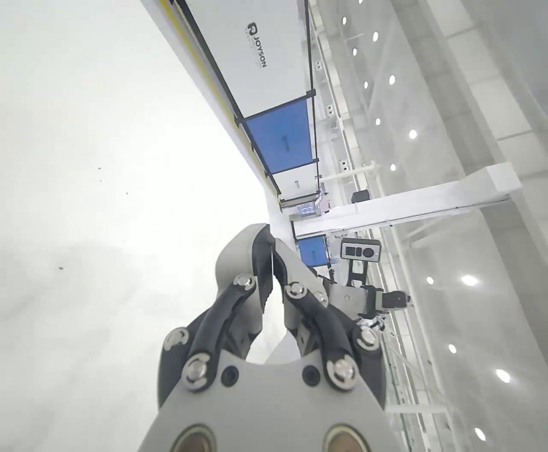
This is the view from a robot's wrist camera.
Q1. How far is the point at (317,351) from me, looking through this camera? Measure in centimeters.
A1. The point at (317,351) sits about 6.5 cm away.

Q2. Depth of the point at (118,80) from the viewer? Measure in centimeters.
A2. I'd say 20.4 cm.

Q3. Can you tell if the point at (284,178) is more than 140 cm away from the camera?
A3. Yes.

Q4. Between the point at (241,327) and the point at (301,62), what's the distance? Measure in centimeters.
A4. Somewhere around 191.1 cm.

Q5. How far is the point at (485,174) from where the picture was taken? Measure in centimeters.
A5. That's 217.0 cm.

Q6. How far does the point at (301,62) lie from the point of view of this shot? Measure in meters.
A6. 1.455 m.

